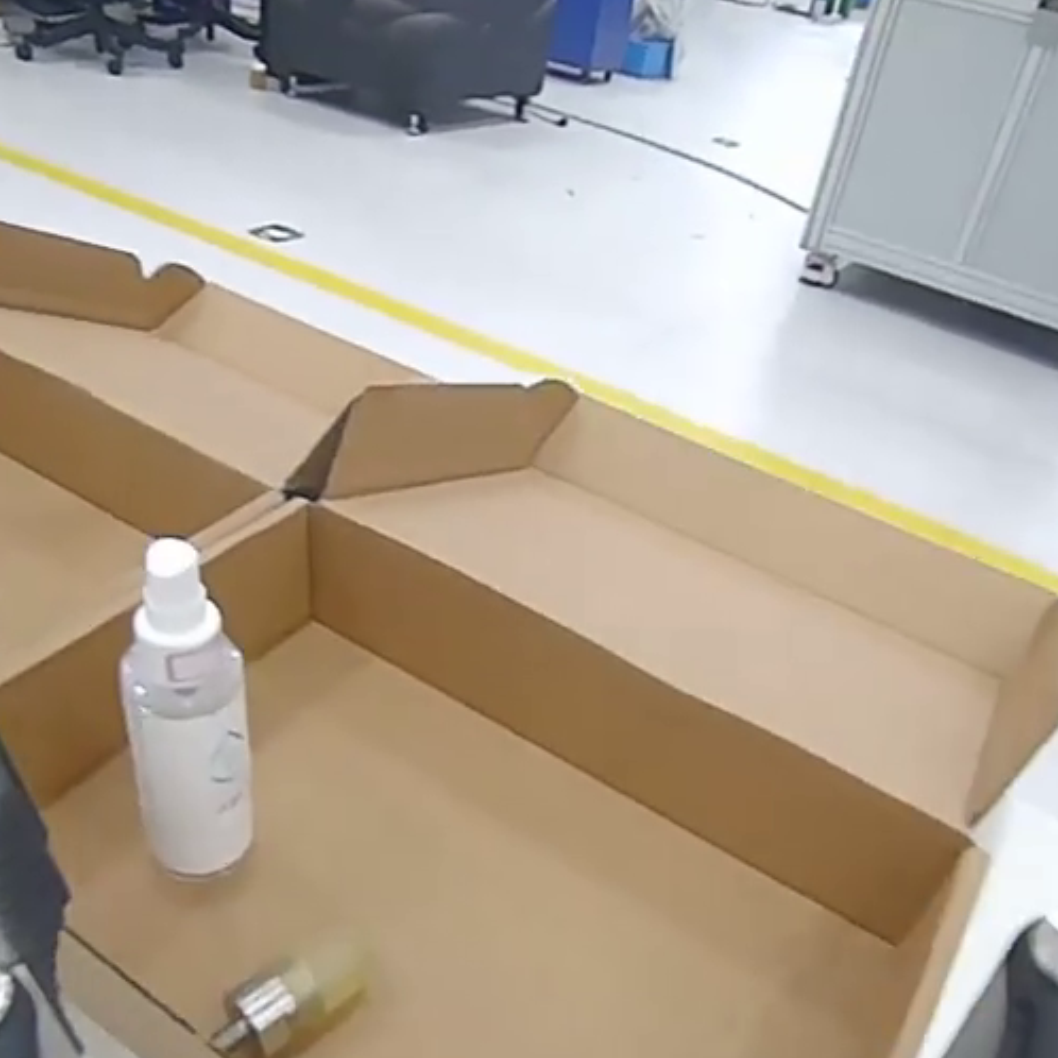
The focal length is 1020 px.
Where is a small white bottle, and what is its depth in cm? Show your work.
Position in the image: (181, 674)
Edges: (123, 712), (246, 703)
Size in pixels = √((246 - 123)² + (712 - 703)²) = 123 px
Real size ≈ 3.8 cm
Distance from the camera = focal length × real size / size in pixels = 1020 × 3.8 / 123 = 31.5 cm
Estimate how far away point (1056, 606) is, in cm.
54.0
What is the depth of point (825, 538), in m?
0.583
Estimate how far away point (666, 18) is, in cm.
485.0
